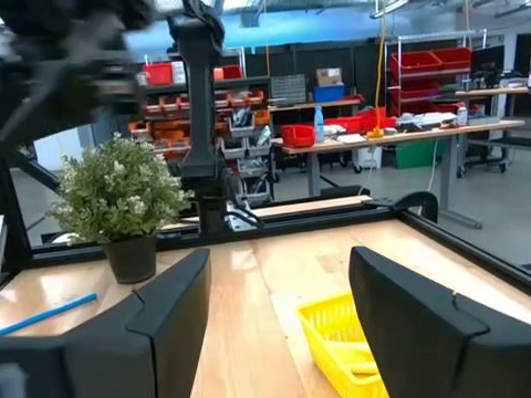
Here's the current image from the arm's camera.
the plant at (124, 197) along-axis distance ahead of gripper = 365 millimeters
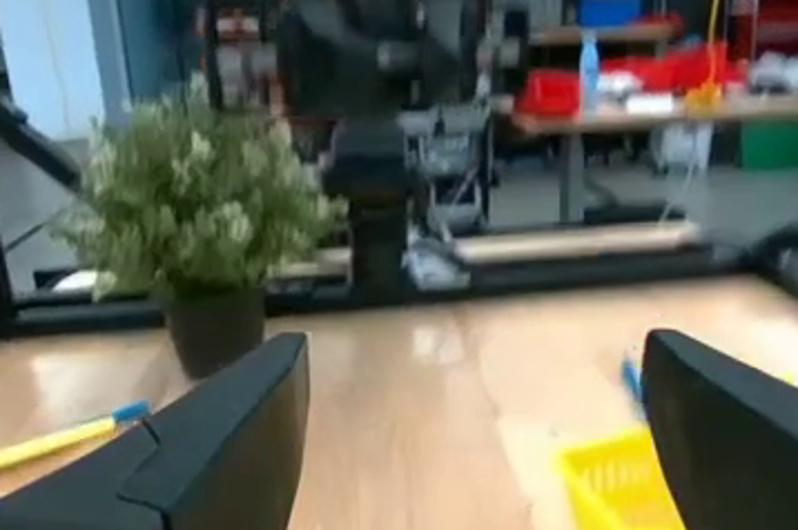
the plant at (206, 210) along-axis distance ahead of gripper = 366 millimeters
